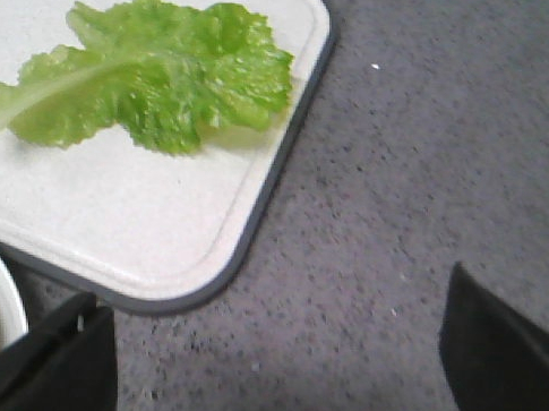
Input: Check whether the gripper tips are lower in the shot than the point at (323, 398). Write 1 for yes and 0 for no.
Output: 0
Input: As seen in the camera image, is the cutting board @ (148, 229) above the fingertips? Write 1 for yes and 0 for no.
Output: 1
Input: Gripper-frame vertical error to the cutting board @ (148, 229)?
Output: Down by 4.7 cm
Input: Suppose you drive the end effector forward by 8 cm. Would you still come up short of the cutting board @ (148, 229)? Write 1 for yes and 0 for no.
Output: 1
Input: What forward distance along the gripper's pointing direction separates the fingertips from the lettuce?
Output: 19.8 cm
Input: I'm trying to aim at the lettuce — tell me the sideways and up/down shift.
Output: Left by 5.6 cm, up by 1.9 cm
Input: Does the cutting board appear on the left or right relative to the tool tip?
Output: Left
